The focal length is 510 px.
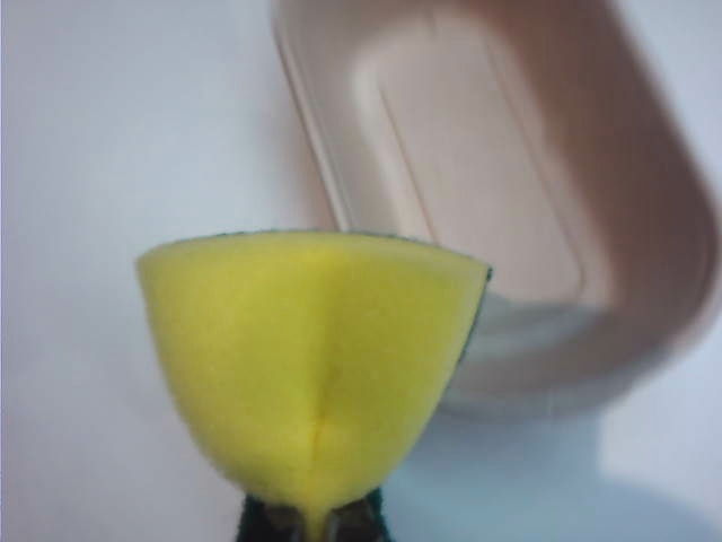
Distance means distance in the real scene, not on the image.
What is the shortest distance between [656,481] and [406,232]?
0.12 m

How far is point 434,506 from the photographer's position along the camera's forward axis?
0.19 m

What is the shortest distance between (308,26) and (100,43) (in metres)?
0.13

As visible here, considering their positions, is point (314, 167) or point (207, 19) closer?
point (314, 167)

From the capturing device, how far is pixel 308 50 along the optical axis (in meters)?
0.24

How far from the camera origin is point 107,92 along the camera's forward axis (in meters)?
0.27

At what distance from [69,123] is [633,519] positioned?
315mm

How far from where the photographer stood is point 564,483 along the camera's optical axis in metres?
0.18

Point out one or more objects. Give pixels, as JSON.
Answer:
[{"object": "sponge", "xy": [310, 361]}]

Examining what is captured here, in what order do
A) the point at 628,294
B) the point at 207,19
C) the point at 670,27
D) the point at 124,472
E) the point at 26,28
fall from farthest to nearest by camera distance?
the point at 26,28 → the point at 207,19 → the point at 124,472 → the point at 670,27 → the point at 628,294

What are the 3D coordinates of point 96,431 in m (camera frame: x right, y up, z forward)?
(-0.121, -0.073, 0.230)

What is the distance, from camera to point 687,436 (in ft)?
0.57

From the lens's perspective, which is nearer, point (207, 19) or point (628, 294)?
point (628, 294)

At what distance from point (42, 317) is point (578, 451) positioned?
0.812 ft

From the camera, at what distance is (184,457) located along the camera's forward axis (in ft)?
0.71

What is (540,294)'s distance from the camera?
0.624ft

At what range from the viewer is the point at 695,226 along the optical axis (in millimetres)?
150

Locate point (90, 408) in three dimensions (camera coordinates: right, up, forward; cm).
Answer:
(-12.5, -6.3, 23.4)
